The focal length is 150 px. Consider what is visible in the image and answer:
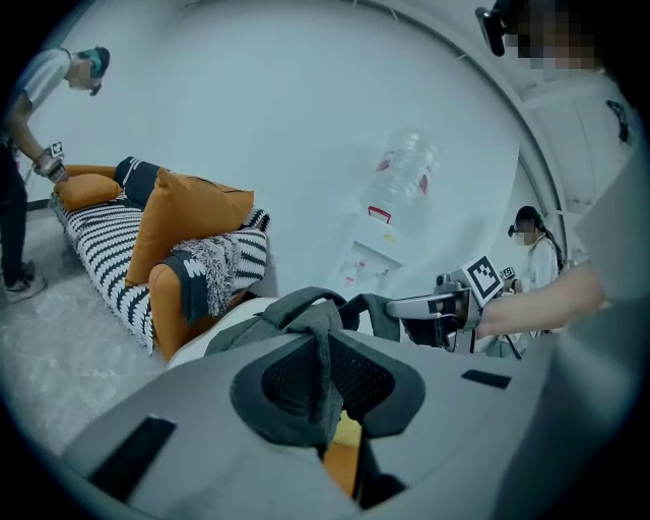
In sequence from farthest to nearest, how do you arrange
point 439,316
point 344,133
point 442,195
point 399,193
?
point 442,195, point 344,133, point 399,193, point 439,316

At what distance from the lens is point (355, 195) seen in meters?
0.847

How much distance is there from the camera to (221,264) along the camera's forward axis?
0.389m

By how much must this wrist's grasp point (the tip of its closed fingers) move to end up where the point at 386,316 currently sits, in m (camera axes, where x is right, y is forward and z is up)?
(0.092, 0.111, -0.040)

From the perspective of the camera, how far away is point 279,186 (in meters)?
0.837

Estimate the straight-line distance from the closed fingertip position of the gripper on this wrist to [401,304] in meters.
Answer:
0.151

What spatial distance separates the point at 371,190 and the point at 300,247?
20.37 inches

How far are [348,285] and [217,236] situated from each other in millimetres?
561

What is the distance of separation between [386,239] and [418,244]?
0.518m

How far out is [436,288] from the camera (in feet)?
0.789

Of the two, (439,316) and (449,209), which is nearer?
(439,316)

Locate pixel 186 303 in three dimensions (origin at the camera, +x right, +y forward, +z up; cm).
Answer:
(-32.7, 28.8, -11.2)

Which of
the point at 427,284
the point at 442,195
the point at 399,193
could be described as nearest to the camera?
the point at 399,193

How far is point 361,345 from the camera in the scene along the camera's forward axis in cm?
8.3

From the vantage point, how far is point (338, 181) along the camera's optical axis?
2.714 feet

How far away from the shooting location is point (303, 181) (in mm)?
829

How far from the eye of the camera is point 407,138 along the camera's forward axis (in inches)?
21.49

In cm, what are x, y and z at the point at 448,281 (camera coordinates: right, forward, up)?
(21.7, 22.0, -4.4)

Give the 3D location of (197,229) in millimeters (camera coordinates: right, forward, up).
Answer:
(-370, 376, 81)

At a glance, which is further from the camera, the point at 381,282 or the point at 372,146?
the point at 372,146

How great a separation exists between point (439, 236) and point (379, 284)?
662 millimetres

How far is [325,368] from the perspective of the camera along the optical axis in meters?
0.096

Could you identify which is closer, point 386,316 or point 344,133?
point 386,316

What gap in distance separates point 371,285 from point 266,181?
0.816 metres

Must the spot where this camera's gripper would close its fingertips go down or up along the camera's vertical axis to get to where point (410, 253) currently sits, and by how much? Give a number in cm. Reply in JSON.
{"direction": "up", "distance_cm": 6.7}

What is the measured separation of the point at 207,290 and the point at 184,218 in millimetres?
200

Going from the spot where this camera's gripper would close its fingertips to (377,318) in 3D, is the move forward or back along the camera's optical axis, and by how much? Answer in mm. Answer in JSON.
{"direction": "forward", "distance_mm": 101}
